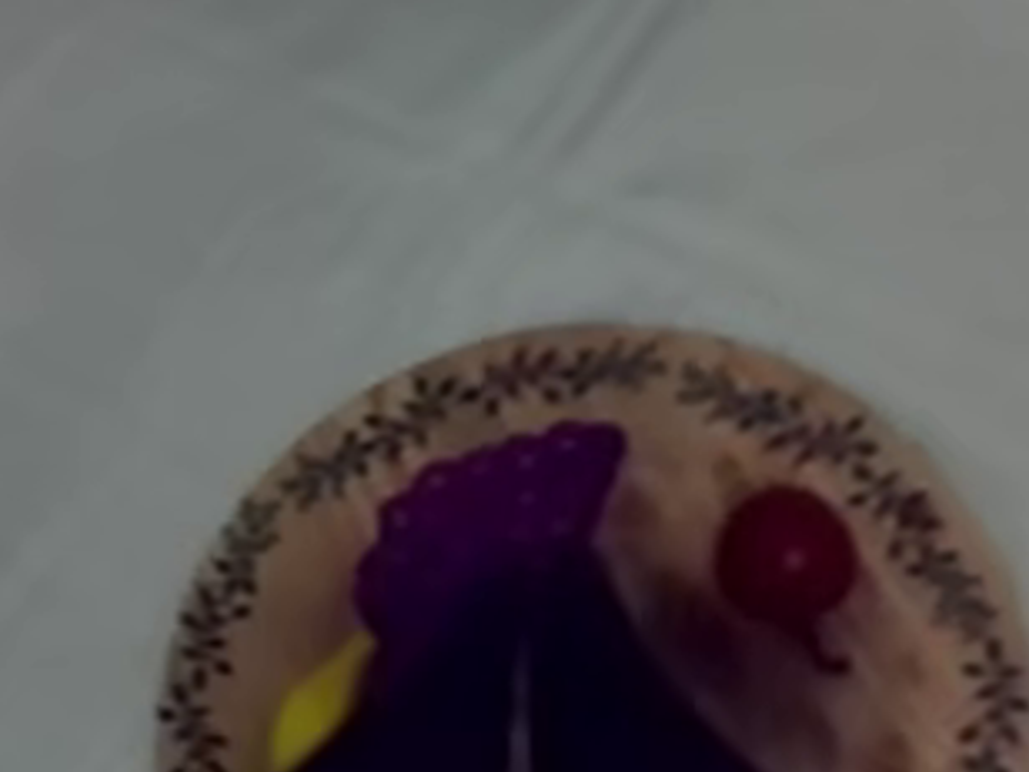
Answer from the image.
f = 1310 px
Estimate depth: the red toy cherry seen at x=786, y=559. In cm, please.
40.8cm
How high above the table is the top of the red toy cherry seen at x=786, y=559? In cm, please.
4.7cm
